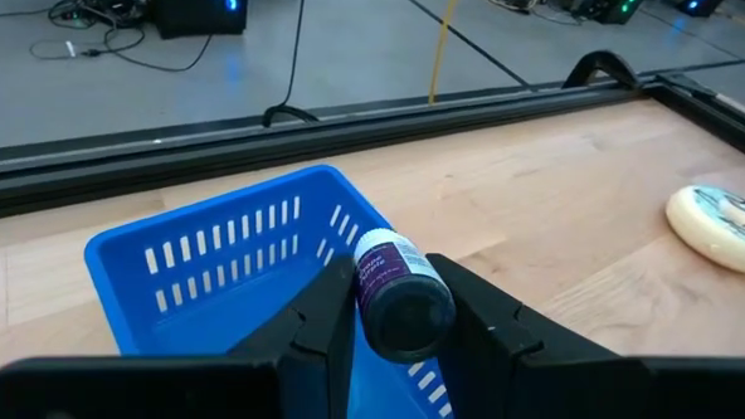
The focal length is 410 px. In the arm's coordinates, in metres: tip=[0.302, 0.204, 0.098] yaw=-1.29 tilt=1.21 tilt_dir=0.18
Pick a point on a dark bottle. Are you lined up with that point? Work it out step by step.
Dark bottle: pixel (398, 296)
Where the gripper would land, going straight down: (388, 267)
Offset right in the picture ≈ -0.006 m, ignoring height (the point only appears right of the landing spot because of the viewpoint)
Offset up in the picture ≈ -0.023 m
Picture right, in the arm's axes = (cos(yaw), sin(yaw)) = (cos(-1.29), sin(-1.29)) = (0.277, -0.961)
Picture up, in the arm's axes = (-sin(yaw), cos(yaw)) = (0.961, 0.277)
Move = offset right × picture right + offset up × picture up = -0.006 × (0.277, -0.961) + (-0.023) × (0.961, 0.277) = (-0.024, -0.001) m
Goal = tip + move = (0.302, 0.204) + (-0.024, -0.001) = (0.278, 0.203) m
Distance to move = √((-0.024)² + (-0.001)²) = 0.024 m
Lined up (within 0.02 m)? 0.024 ≥ 0.02, so no
